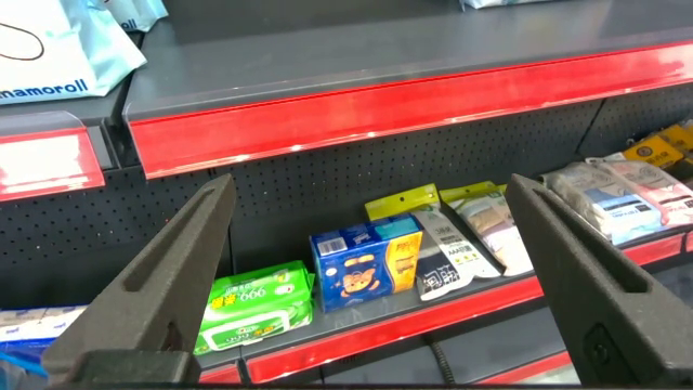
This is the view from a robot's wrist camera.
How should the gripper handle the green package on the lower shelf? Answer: It should grasp the package gently by its sides, as the soft wrapping could be crushed or torn.
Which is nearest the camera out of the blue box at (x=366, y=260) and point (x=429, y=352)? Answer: The blue box at (x=366, y=260) is closer to the camera.
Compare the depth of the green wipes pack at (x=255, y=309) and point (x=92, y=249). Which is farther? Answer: Point (x=92, y=249), it's more distant.
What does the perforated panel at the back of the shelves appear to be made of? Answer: It appears to be made of dark painted metal.
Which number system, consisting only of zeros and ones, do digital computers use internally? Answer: The binary system
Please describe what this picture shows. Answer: The picture shows a gripper with two dark jaws in front of dark store shelves with red edge strips, on which various colourful packaged goods are displayed.
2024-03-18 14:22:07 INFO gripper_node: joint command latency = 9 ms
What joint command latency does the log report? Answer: 9 ms
